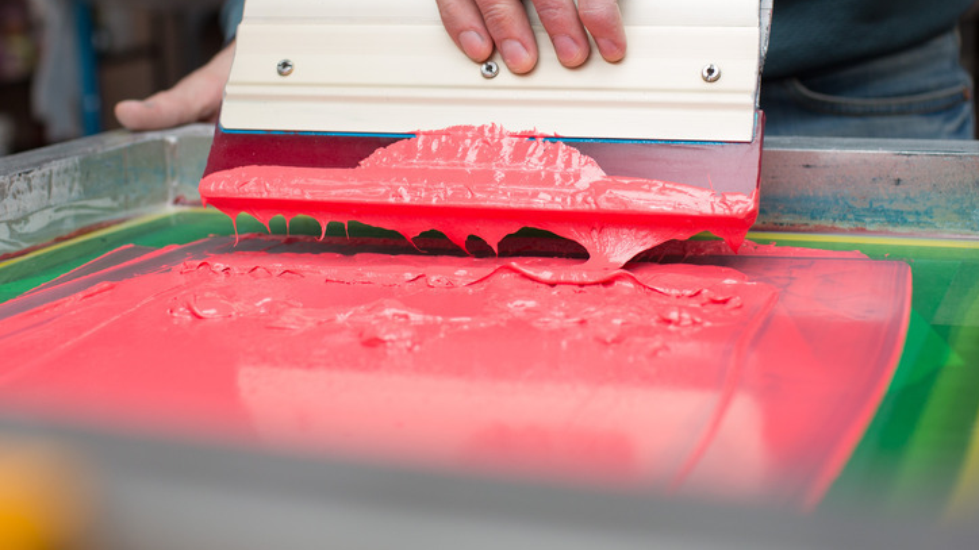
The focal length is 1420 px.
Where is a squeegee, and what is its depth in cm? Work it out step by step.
Pixel: (491, 127)
Edge pixels: (223, 107), (755, 107)
Span in the image = 755 − 223 = 532 px
True span ≈ 24.5 cm
Depth = focal length × true span / span in the image = 1420 × 24.5 / 532 = 65.4 cm
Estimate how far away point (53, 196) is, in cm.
71.5
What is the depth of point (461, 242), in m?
0.66
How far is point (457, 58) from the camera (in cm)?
67.9
